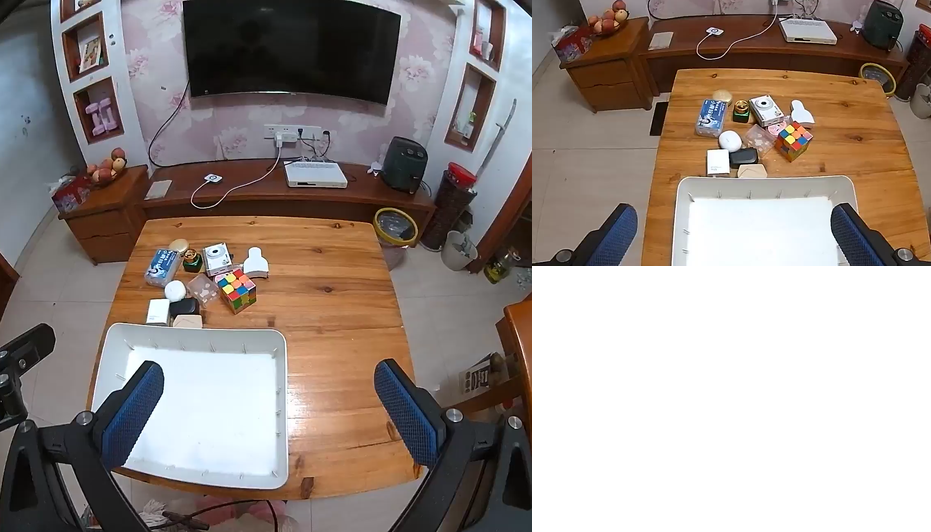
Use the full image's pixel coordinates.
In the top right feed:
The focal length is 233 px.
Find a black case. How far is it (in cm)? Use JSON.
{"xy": [743, 157], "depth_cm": 46.7}
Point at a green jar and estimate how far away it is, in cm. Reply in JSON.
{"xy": [741, 110], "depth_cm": 51.7}
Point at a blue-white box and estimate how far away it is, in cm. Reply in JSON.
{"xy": [709, 117], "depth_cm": 50.8}
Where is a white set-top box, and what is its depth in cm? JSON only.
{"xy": [808, 31], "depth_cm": 119.0}
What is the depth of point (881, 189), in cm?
44.3
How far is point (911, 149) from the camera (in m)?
1.217
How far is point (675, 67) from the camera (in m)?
1.271
